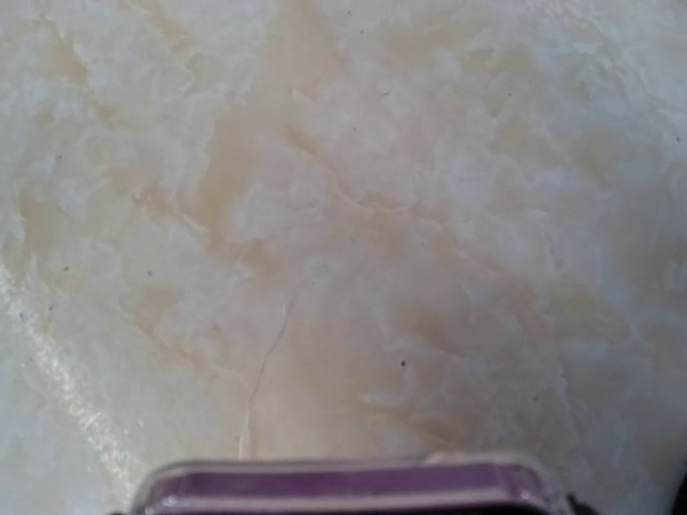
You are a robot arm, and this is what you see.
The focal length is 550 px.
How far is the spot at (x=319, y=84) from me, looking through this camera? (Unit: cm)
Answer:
26 cm
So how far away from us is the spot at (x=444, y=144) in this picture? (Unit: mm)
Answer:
253 mm
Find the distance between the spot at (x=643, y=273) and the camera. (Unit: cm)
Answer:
24 cm
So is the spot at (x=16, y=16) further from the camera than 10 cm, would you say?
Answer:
yes
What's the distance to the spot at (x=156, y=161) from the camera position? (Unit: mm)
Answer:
245 mm
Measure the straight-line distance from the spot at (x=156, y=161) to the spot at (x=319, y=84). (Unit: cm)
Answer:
9 cm
